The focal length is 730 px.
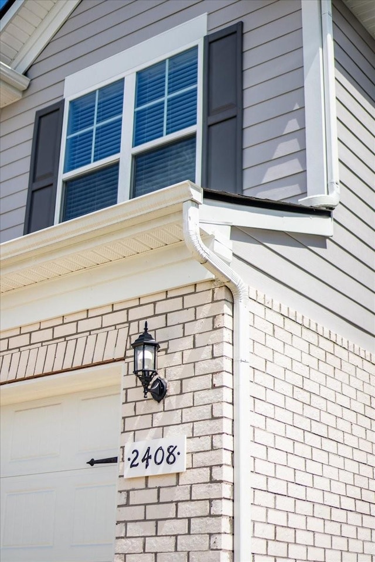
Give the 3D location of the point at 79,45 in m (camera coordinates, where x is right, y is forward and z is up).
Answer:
(-1.10, 7.43, 2.40)

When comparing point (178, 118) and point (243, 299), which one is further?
point (178, 118)

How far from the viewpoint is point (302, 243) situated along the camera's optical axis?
5.24m

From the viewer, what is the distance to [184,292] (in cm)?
461

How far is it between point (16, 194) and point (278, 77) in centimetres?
300

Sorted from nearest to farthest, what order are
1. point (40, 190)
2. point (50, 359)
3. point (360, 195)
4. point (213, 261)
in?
point (213, 261) → point (50, 359) → point (360, 195) → point (40, 190)

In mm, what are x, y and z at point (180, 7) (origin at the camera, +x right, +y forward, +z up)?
(-62, 6770, 2530)

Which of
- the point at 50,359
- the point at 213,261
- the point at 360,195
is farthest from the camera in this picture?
the point at 360,195

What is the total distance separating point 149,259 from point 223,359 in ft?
3.11

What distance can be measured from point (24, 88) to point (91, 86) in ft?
3.45

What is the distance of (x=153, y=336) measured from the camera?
462cm

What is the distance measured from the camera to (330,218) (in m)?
5.42

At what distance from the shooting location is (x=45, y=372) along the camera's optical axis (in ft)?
16.8

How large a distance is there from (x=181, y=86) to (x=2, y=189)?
2.30 meters

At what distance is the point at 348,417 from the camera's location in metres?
5.23

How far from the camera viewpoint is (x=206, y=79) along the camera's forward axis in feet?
20.7

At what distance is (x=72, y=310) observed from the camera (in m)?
5.13

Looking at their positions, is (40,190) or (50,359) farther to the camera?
(40,190)

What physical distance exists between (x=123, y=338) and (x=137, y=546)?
1.30m

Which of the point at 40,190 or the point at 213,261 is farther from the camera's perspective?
the point at 40,190

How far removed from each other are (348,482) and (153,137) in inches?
132

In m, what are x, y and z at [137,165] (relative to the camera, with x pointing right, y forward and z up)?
(-0.44, 6.54, 1.04)

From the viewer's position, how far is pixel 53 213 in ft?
22.7
